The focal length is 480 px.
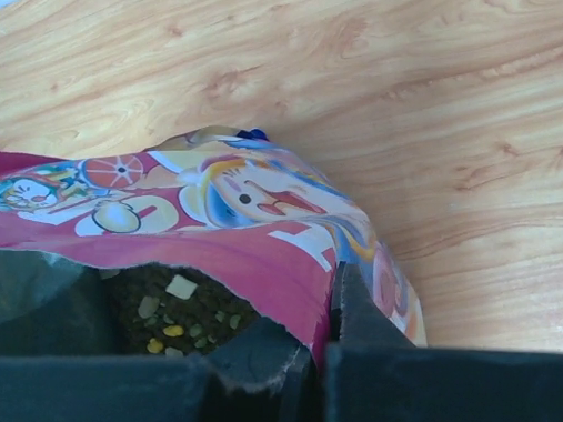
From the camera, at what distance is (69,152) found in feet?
1.682

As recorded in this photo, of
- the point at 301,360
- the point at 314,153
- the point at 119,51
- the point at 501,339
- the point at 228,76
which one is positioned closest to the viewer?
the point at 301,360

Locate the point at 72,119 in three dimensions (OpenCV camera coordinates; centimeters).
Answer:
(-20.6, -9.1, 50.8)

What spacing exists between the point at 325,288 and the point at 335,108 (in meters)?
0.300

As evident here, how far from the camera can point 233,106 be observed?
1.422ft

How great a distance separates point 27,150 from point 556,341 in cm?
53.7

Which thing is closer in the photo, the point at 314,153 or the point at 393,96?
the point at 393,96

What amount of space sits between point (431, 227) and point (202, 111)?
9.04 inches

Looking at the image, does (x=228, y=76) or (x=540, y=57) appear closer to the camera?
(x=540, y=57)

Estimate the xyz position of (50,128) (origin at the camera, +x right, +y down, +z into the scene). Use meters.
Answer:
(-0.232, -0.084, 0.521)

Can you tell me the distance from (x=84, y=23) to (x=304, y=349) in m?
0.499

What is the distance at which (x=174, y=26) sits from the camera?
45.4 centimetres

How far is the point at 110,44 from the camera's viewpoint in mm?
484

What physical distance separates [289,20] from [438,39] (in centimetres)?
12.7

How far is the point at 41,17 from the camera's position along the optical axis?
51.7 cm

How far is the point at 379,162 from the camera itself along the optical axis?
0.382m

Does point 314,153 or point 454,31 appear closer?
point 454,31

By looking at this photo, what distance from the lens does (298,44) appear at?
40.5 cm

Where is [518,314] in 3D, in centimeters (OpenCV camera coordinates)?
(18.2, 8.0, 34.3)

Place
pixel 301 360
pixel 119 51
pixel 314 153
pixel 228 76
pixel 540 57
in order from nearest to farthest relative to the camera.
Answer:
1. pixel 301 360
2. pixel 540 57
3. pixel 314 153
4. pixel 228 76
5. pixel 119 51

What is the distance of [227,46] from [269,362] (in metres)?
0.398

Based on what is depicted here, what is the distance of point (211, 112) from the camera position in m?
0.443

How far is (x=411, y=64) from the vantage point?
36.7 cm
